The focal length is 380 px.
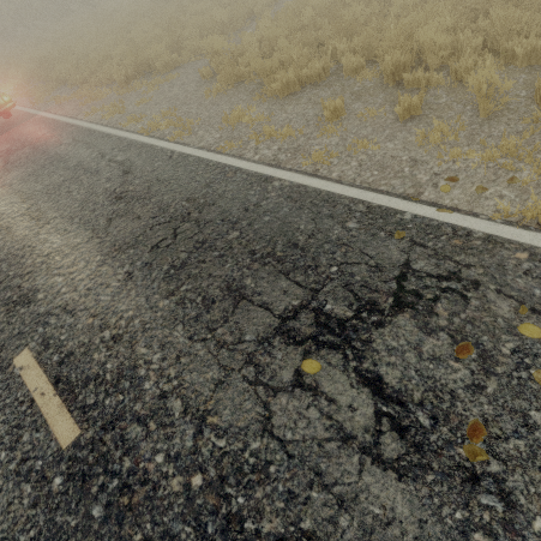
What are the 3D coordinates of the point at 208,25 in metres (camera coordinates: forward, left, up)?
(12.03, 2.02, 8.01)

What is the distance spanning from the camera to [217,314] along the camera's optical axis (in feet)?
12.3

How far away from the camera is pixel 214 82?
8948 millimetres

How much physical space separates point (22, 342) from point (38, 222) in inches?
105

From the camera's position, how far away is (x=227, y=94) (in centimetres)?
816

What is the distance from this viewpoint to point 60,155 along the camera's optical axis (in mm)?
8250

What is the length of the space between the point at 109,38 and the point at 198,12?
3.97m

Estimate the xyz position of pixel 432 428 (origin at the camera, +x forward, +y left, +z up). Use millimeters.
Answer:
(2515, -1045, -1007)

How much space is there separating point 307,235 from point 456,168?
196cm

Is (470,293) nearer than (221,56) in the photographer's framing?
Yes

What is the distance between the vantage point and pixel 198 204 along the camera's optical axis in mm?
5220

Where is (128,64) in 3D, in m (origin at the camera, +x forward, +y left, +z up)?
(11.08, 4.18, 6.14)

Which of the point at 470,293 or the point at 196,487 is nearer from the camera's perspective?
the point at 196,487

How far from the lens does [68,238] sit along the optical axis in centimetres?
566

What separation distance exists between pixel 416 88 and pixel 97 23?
21.3 metres

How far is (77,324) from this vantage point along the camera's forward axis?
432 centimetres

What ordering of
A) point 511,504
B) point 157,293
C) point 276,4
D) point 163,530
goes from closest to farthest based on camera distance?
point 511,504, point 163,530, point 157,293, point 276,4

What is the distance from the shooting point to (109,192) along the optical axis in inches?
247

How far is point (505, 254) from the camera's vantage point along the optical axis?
127 inches

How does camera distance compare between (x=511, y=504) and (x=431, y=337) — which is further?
(x=431, y=337)

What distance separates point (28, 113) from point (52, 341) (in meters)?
10.9

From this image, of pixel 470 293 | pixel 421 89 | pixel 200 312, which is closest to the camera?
pixel 470 293
